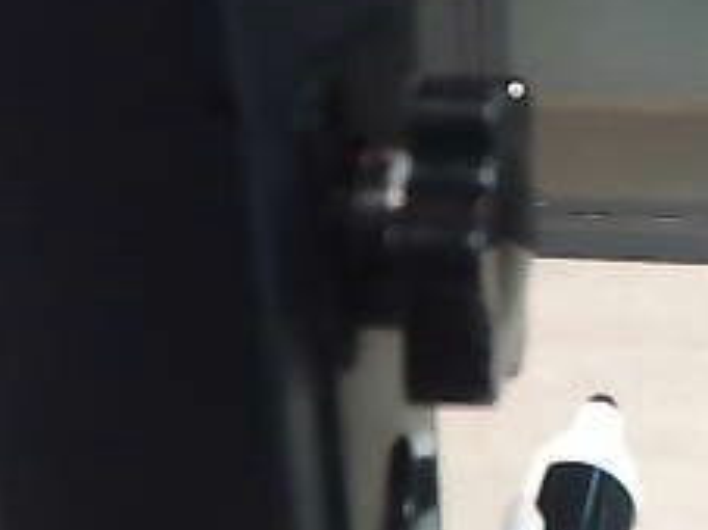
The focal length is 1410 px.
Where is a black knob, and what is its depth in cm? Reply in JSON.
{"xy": [441, 207], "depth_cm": 9.1}
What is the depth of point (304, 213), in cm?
8.5
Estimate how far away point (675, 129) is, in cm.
222.7
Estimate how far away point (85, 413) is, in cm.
8.7
